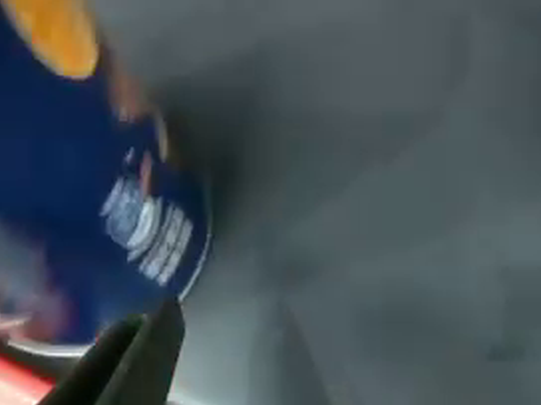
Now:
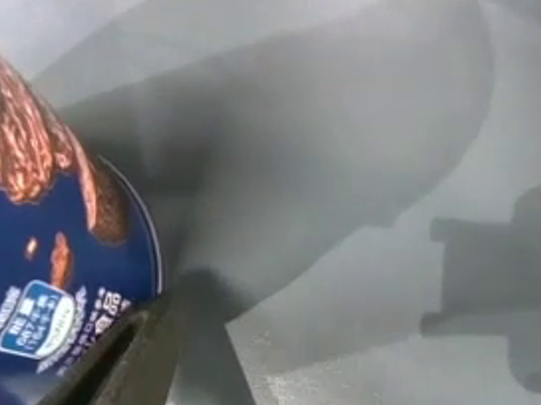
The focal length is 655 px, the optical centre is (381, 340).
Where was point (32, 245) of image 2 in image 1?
[130, 153]
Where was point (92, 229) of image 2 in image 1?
[164, 159]
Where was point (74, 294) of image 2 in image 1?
[154, 201]
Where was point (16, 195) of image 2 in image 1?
[122, 118]
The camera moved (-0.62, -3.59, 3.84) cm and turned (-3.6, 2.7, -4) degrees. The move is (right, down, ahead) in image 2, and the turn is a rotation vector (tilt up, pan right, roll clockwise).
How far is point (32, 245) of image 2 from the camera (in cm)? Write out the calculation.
In image 1: (130, 153)
Lens distortion: small
With the camera's turn undone = (130, 153) rotated by (3.6, -2.7, 4) degrees = (104, 84)
Shift in y = 84 − 245 = -161 px
Pixels from centre = 84 − 340 = -256 px
Depth = (focal length × move down − pixels from centre × move ahead) ÷ shift = (655 × (-3.59) − (-256) × 3.84) ÷ (-161) = (-2351.45 − (-983.04)) ÷ (-161) = -1368.41 ÷ (-161) = 8.5 cm
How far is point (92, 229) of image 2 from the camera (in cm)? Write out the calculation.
In image 1: (164, 159)
Lens distortion: small
With the camera's turn undone = (164, 159) rotated by (3.6, -2.7, 4) degrees = (140, 94)
Shift in y = 94 − 229 = -135 px
Pixels from centre = 94 − 340 = -246 px
Depth = (focal length × move down − pixels from centre × move ahead) ÷ shift = (655 × (-3.59) − (-246) × 3.84) ÷ (-135) = (-2351.45 − (-944.64)) ÷ (-135) = -1406.81 ÷ (-135) = 10.4 cm
